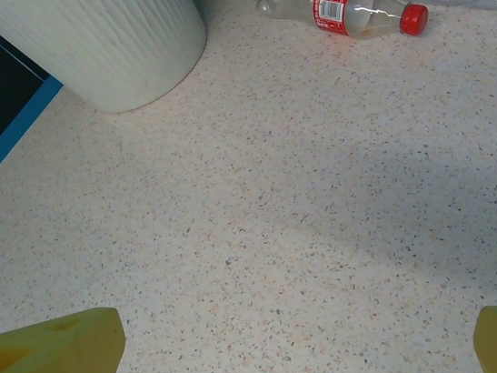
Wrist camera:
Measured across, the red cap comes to 1 in.
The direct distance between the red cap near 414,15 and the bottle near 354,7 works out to 3 in.
